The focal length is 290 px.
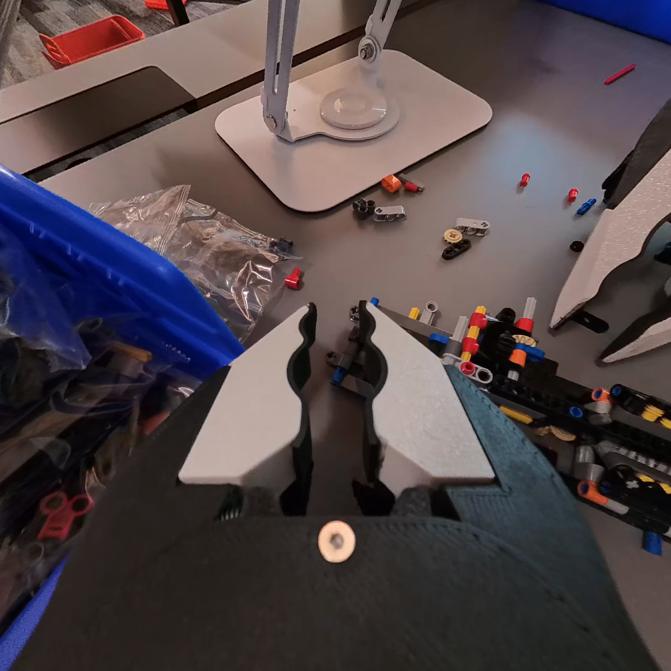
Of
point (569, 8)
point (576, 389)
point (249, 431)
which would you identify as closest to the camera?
point (249, 431)

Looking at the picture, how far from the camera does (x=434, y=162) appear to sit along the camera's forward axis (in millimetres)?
253

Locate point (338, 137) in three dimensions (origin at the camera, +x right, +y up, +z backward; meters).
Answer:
(0.004, 0.171, -0.256)

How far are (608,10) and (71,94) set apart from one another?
60.6 cm

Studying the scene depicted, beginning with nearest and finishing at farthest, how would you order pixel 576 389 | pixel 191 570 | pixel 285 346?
pixel 191 570, pixel 285 346, pixel 576 389

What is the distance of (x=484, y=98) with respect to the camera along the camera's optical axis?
291 millimetres

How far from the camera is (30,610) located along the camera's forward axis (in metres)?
0.09

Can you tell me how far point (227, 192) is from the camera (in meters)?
0.24

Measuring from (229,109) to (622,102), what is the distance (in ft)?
1.24

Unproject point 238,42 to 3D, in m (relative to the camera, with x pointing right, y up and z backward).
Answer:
(-0.114, 0.346, -0.353)

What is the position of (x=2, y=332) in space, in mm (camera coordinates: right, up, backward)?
(-83, 1, -75)

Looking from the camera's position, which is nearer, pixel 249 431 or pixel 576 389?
pixel 249 431

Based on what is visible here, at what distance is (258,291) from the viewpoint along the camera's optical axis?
19.6 cm

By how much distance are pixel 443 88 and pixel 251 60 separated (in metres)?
0.21

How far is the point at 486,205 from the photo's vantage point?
0.23m

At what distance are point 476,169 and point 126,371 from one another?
28.6 cm

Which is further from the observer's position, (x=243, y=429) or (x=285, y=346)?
(x=285, y=346)

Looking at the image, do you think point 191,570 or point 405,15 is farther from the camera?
point 405,15

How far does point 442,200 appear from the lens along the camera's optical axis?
0.23 metres

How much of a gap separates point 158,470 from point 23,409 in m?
0.07

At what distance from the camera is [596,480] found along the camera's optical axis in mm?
130

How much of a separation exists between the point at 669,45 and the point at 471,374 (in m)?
0.49

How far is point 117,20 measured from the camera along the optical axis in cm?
154.4
